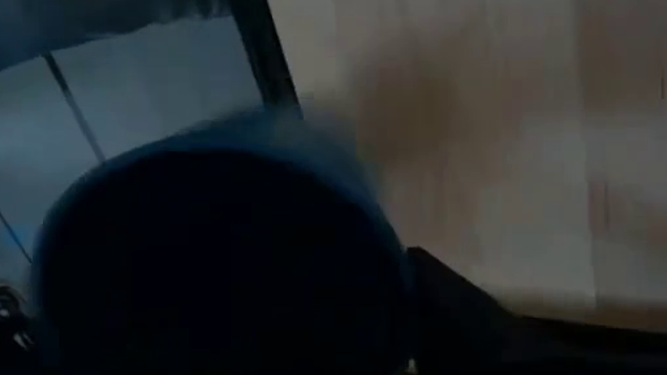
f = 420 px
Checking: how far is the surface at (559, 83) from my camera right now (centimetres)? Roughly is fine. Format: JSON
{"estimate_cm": 14}

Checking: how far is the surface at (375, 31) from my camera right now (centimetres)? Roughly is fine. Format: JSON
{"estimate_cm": 17}

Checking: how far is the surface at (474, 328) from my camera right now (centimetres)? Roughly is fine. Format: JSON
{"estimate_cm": 6}

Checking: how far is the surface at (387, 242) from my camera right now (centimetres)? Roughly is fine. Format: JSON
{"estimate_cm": 9}

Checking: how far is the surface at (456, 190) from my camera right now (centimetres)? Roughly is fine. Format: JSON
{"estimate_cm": 18}

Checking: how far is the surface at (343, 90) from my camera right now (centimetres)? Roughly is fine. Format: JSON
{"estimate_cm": 19}

